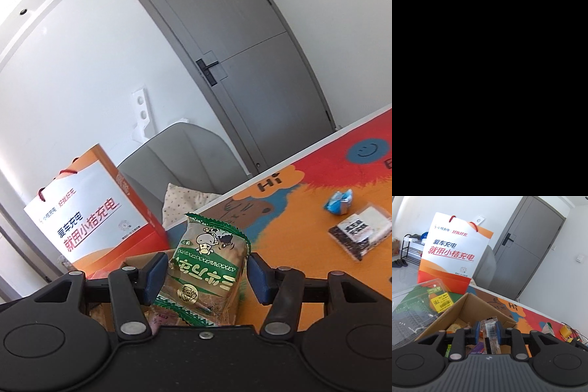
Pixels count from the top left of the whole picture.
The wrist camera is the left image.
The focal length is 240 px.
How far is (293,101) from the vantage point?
5.724ft

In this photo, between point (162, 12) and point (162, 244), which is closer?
point (162, 244)

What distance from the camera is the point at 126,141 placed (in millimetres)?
1938

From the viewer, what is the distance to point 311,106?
68.90 inches

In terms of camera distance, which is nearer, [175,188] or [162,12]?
[175,188]

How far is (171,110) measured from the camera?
1827mm

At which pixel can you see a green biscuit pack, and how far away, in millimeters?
(209, 264), 124 millimeters

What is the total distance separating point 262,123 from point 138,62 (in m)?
1.088

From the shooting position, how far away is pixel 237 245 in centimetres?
12.8

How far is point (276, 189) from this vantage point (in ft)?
1.534

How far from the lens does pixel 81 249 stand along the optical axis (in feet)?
1.519

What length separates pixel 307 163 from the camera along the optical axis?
18.63 inches

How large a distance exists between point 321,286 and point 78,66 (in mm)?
2168

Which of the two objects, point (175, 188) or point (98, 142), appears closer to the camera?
point (175, 188)

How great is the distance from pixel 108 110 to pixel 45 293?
200.5 centimetres

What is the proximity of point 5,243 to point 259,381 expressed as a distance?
10.447ft

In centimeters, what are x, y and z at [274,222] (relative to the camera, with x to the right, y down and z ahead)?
(13.0, 4.4, 39.2)

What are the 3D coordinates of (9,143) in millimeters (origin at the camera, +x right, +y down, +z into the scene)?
(-1924, -539, 1941)
